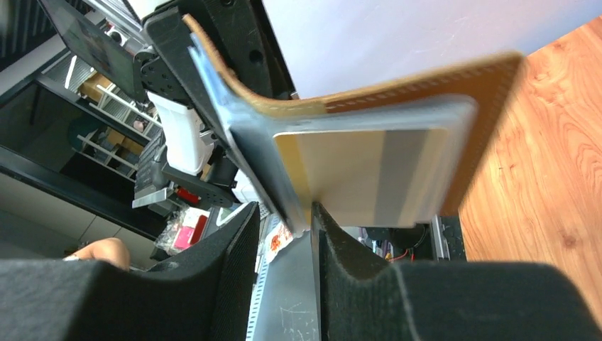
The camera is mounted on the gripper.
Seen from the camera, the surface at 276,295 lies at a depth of 70.3 cm.
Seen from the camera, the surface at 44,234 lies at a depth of 360.7 cm.
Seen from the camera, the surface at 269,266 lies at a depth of 79.5 cm.
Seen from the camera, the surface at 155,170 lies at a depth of 58.5 cm.
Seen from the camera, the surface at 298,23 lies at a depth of 58.5 cm.
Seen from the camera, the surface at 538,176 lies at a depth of 40.6 cm.
